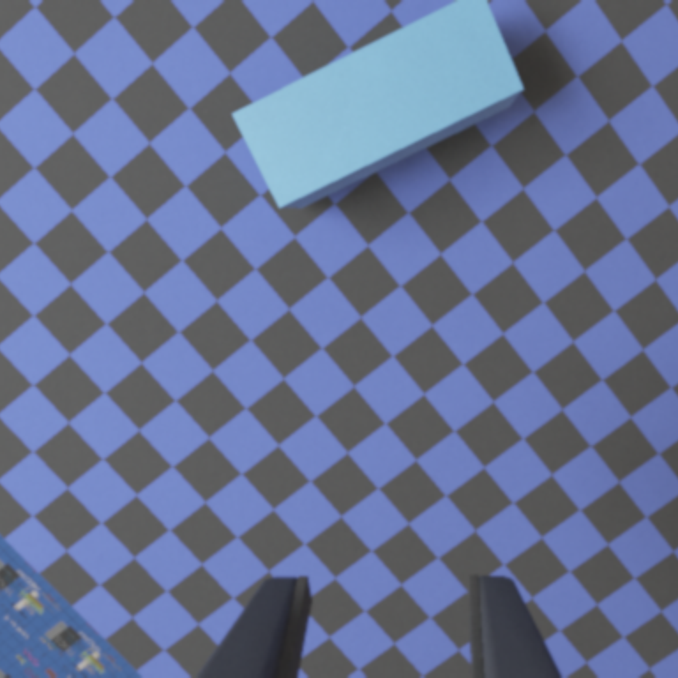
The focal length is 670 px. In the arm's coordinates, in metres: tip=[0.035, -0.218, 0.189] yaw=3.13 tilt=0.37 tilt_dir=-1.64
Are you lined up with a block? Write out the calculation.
Block: at (380, 103)
Where the gripper would land: (409, 379)
Offset right in the picture ≈ -0.006 m
Offset up in the picture ≈ 0.096 m
Picture right, in the arm's axes = (cos(yaw), sin(yaw)) = (cos(3.13), sin(3.13)) = (-1.000, 0.012)
Picture up, in the arm's axes = (-sin(yaw), cos(yaw)) = (-0.012, -1.000)
Move = offset right × picture right + offset up × picture up = -0.006 × (-1.000, 0.012) + 0.096 × (-0.012, -1.000) = (0.005, -0.096) m
New position = tip + move = (0.035, -0.218) + (0.005, -0.096) = (0.040, -0.314) m
Length of the move = √(0.005² + (-0.096)²) = 0.096 m
Lined up (within 0.02 m)? 0.096 ≥ 0.02, so no
